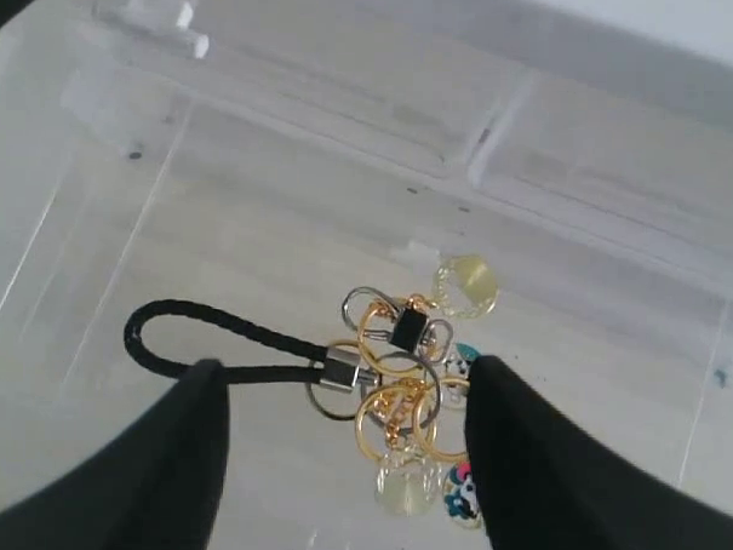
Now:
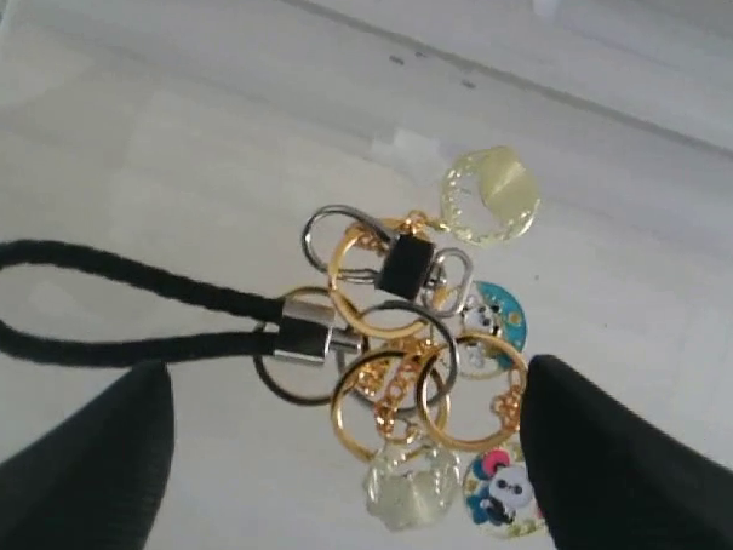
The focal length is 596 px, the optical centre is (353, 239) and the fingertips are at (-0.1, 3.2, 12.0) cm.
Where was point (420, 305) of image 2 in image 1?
[417, 356]
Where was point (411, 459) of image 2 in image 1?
[407, 464]
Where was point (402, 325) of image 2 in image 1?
[405, 369]
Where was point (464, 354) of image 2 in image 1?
[447, 392]
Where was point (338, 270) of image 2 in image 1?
[364, 330]
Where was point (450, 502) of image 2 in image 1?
[433, 498]
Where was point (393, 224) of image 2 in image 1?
[401, 301]
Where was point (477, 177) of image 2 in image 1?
[458, 273]
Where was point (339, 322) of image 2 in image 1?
[363, 364]
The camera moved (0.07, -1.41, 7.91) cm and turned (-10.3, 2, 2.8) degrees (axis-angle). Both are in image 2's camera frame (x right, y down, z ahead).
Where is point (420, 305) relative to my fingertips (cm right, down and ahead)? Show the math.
In image 1: (417, 356)
Lens distortion: small
Without the rotation = (417, 356) rotated by (10.3, -2, -2.8) degrees = (398, 245)
Shift in y = 245 - 305 = -60 px
Pixels from centre = 245 - 239 = 6 px
Depth = (focal length × move down - pixels from centre × move ahead) / shift = (596 × (-1.41) - 6 × 7.91) / (-60) = (-840.36 - 47.46) / (-60) = -887.82 / (-60) = 14.8 cm
Right of the camera = (x - centre x) × depth / focal length = (420 - 353) × 14.8 / 596 = 1.7 cm
Down from the camera = (y - centre y) × depth / focal length = (305 - 239) × 14.8 / 596 = 1.6 cm
From the fingertips = (right, down, depth) - fingertips = (1.7, 1.6, 14.8) - (-0.1, 3.2, 12.0) = (1.8, -1.6, 2.8) cm
Between the fingers? no
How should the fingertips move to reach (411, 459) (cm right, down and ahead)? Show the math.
In image 1: (407, 464)
Lens distortion: small
Without the rotation = (407, 464) rotated by (10.3, -2, -2.8) degrees = (392, 346)
Shift in y = 346 - 459 = -113 px
Pixels from centre = 346 - 239 = 107 px
Depth = (focal length × move down - pixels from centre × move ahead) / shift = (596 × (-1.41) - 107 × 7.91) / (-113) = (-840.36 - 846.37) / (-113) = -1686.73 / (-113) = 14.9 cm
Right of the camera = (x - centre x) × depth / focal length = (411 - 353) × 14.9 / 596 = 1.5 cm
Down from the camera = (y - centre y) × depth / focal length = (459 - 239) × 14.9 / 596 = 5.5 cm
From the fingertips = (right, down, depth) - fingertips = (1.5, 5.5, 14.9) - (-0.1, 3.2, 12.0) = (1.6, 2.3, 2.9) cm
Between the fingers? no
